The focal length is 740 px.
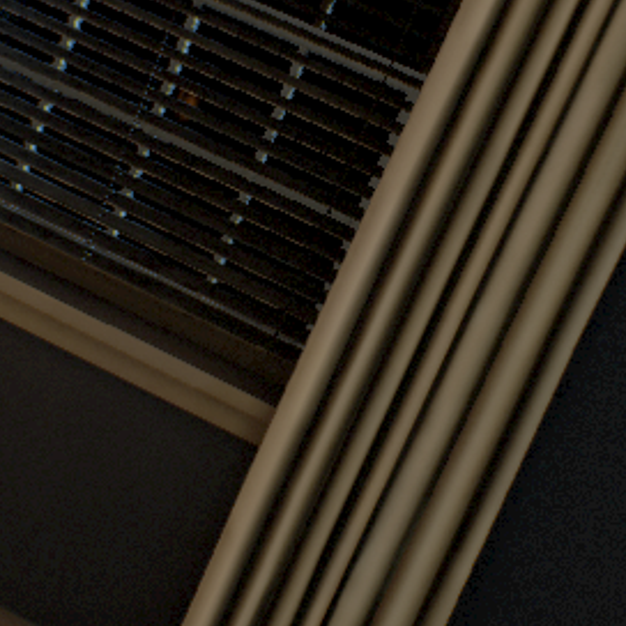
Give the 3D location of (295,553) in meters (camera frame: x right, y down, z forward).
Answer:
(-0.02, 0.44, 1.50)

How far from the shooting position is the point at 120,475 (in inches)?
70.2

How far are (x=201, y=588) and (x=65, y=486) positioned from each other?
463 millimetres

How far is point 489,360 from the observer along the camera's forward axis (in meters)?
1.42

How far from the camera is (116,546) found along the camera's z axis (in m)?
1.84

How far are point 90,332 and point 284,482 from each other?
0.53 metres

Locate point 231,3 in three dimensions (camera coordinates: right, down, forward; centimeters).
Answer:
(-17, -64, 146)

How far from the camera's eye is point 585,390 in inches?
58.4

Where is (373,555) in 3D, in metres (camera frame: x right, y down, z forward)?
(0.12, 0.43, 1.44)

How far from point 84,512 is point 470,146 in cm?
123

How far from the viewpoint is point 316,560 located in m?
1.49

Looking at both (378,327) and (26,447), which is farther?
(26,447)

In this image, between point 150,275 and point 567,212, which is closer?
point 567,212

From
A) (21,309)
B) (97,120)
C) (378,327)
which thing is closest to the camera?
(378,327)

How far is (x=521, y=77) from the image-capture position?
1185 mm

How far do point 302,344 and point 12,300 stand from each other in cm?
66

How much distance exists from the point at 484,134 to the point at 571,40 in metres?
0.23

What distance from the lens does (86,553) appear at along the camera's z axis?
6.10 ft

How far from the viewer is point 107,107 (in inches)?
65.1

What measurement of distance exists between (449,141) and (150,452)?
988 mm

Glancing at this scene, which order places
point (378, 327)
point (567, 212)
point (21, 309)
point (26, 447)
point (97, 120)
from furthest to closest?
point (26, 447) > point (21, 309) > point (97, 120) > point (378, 327) > point (567, 212)

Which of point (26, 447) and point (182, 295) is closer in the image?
point (182, 295)

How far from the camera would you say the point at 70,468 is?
181 cm
